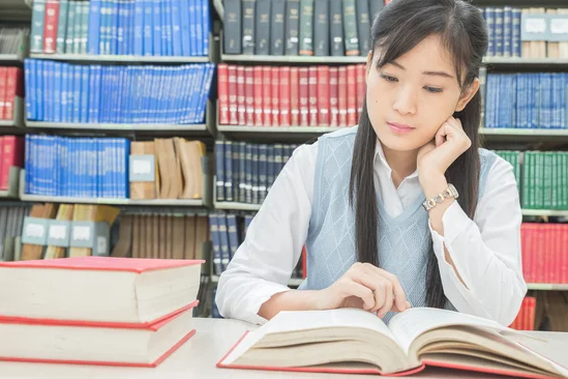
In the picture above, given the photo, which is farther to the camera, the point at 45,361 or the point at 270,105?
the point at 270,105

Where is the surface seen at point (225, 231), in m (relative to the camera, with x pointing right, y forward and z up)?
(-0.29, 2.72, -0.20)

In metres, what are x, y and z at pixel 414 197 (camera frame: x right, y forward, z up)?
(0.29, 1.22, -0.02)

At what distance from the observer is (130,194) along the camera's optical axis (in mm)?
2724

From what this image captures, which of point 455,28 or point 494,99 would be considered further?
point 494,99

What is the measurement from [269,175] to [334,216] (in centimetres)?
152

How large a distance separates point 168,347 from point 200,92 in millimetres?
2128

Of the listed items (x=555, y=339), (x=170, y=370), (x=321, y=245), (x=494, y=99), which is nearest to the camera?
(x=170, y=370)

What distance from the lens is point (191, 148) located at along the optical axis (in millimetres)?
2718

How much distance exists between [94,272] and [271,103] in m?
2.18

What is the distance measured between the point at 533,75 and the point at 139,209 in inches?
83.5

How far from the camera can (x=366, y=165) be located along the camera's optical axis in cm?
121

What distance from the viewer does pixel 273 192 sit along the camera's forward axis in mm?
1242

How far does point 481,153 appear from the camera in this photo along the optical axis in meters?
1.26

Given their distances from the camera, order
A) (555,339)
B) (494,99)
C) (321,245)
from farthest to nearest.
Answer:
(494,99)
(321,245)
(555,339)

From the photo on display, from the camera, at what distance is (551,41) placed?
2.64 meters

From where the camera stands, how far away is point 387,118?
1077mm

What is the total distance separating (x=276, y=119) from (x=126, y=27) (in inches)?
35.1

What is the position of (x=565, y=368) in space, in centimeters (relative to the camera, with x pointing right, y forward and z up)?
(32, 64, -20)

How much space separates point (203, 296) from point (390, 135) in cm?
197

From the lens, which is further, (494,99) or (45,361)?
(494,99)

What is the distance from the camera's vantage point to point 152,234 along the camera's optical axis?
2.88m

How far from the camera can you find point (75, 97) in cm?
277
